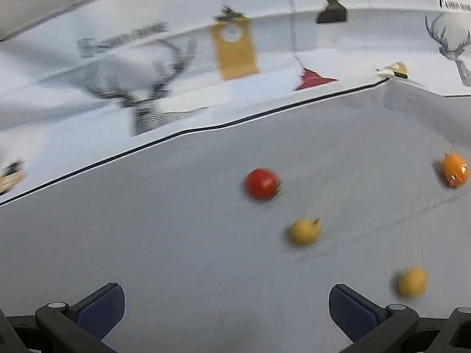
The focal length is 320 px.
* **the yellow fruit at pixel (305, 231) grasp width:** 31 millimeters
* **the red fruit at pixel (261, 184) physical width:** 35 millimeters
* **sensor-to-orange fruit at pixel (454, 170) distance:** 298 millimeters
